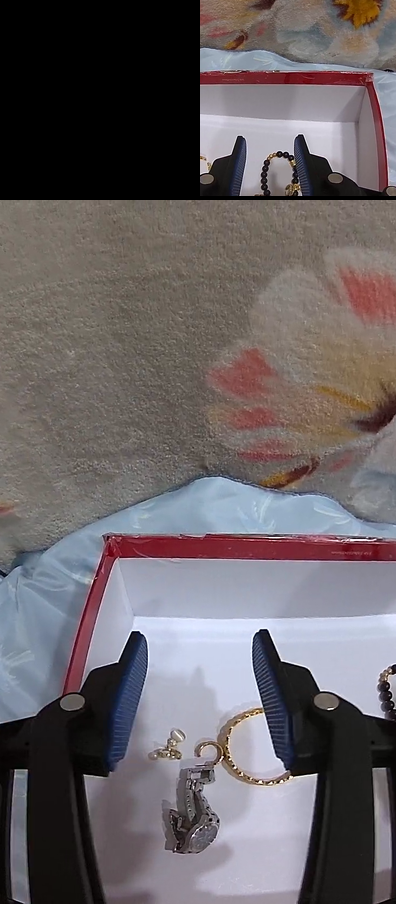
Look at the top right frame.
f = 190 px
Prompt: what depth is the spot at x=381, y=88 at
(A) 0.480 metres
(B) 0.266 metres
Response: B

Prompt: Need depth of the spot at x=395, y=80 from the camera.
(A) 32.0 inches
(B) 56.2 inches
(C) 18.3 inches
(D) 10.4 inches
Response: D

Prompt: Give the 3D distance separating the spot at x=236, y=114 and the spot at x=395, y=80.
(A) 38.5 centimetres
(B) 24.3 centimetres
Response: B

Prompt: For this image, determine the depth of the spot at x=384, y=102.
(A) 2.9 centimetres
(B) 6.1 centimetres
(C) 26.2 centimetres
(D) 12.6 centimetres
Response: C

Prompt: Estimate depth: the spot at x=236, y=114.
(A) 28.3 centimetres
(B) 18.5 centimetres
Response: A

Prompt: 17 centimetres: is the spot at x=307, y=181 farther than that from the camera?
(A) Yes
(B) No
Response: B

